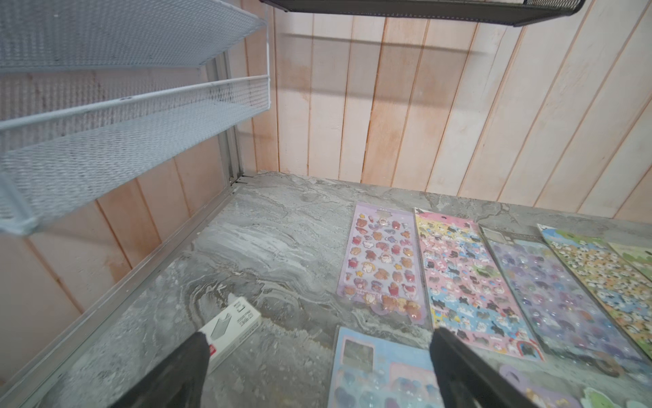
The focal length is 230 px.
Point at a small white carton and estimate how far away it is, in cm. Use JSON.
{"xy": [233, 326], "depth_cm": 20.4}
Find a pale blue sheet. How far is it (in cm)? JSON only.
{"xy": [373, 367], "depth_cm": 19.2}
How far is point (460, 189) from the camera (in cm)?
46.3
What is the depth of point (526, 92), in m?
0.371
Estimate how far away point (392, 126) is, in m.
0.430
